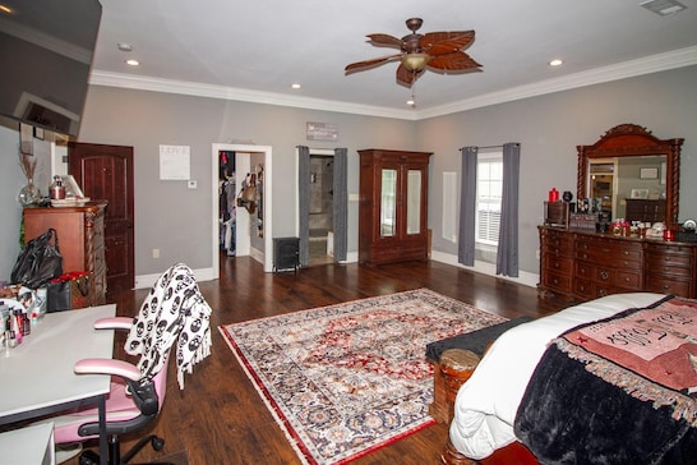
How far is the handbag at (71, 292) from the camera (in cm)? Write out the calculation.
Edges: (46, 292), (89, 292)
True size ≈ 29.3 cm
Size in the image = 89 − 46 = 43 px
Focal length ≈ 370 px
Distance = focal length × true size / size in the image = 370 × 29.3 / 43 = 252.1 cm
